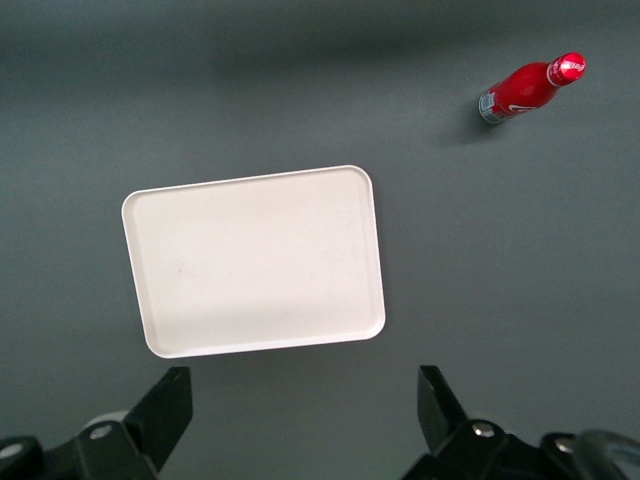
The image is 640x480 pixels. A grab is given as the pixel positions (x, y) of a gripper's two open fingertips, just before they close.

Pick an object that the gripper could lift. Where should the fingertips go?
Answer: [[537, 56], [557, 101]]

